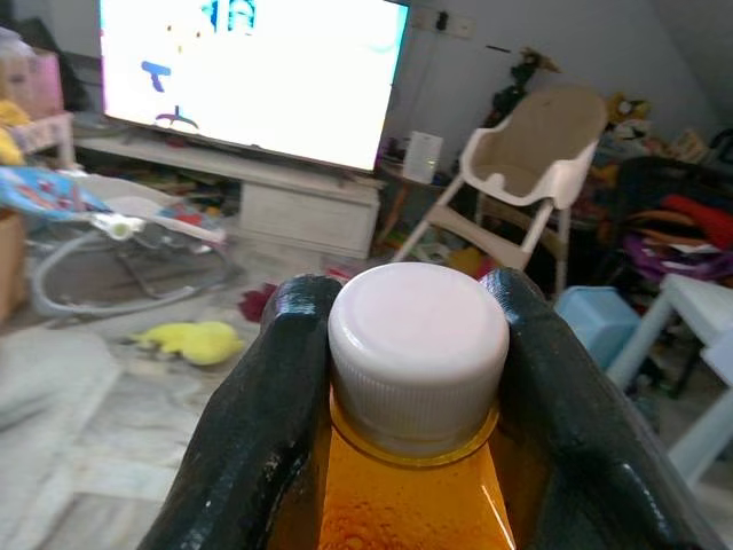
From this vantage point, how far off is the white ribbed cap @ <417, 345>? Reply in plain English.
Roughly 65 mm from the viewpoint.

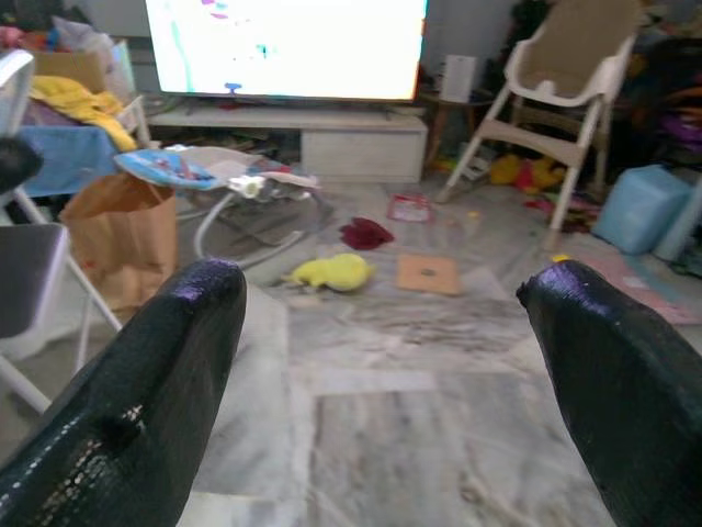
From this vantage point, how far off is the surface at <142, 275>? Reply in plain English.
Roughly 1266 mm from the viewpoint.

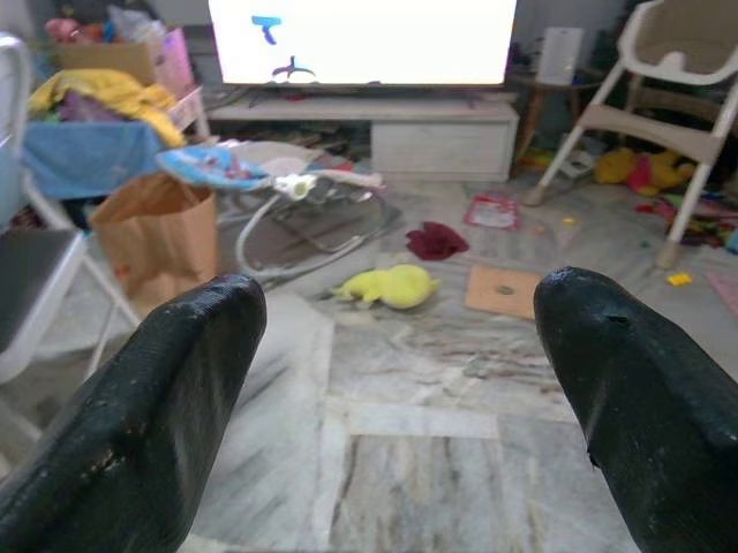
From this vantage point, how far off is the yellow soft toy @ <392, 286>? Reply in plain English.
Roughly 1300 mm from the viewpoint.

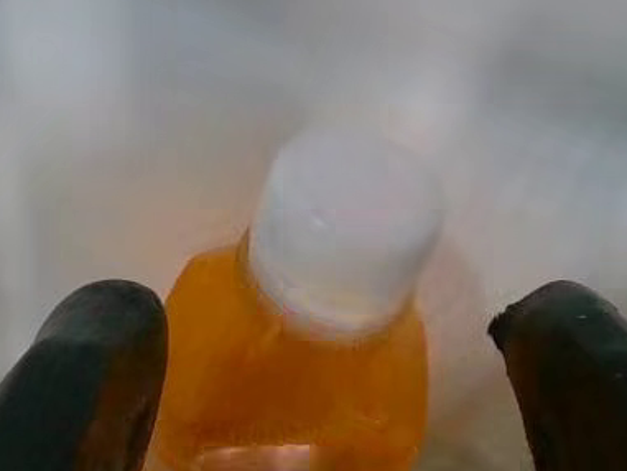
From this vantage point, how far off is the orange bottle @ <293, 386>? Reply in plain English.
Roughly 103 mm from the viewpoint.

